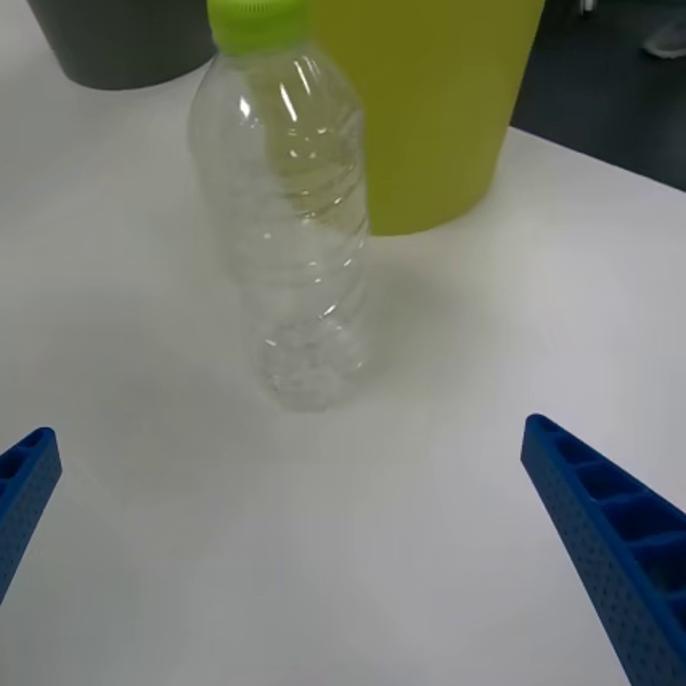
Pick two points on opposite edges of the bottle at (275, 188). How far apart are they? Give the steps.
True span ≈ 5.9 cm
Endpoints: (204, 193), (365, 184)
Span in pixels = √((365 − 204)² + (193 − 184)²) = 161 px
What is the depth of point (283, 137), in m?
0.205
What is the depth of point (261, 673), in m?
0.244
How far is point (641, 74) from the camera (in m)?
1.761
